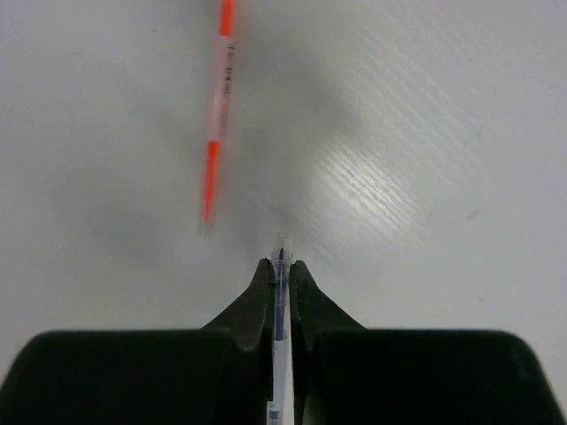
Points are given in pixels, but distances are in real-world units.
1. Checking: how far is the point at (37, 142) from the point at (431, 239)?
around 21.8 cm
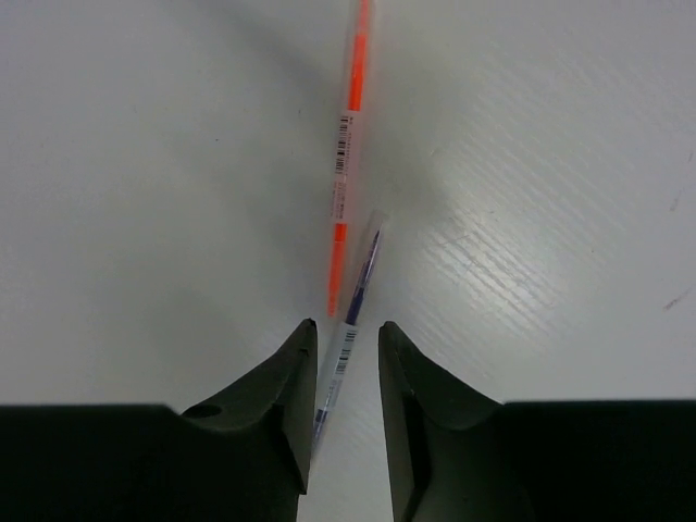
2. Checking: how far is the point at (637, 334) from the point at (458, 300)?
around 8.6 cm
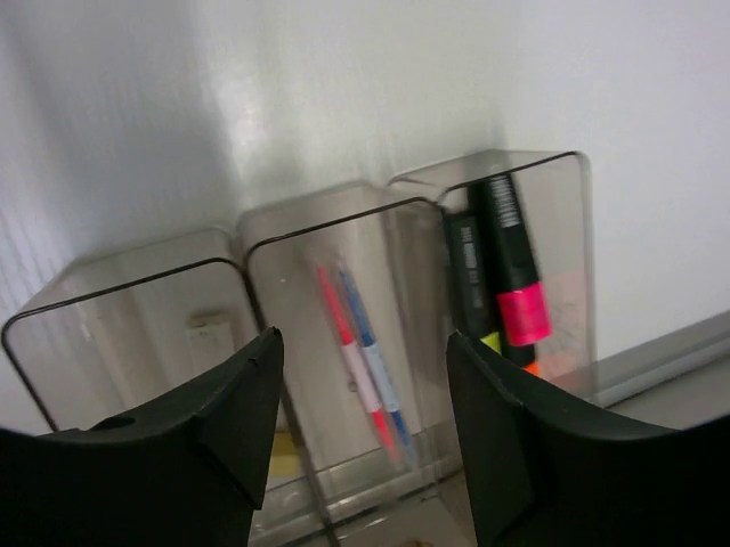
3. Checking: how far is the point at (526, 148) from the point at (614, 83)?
around 7.0 cm
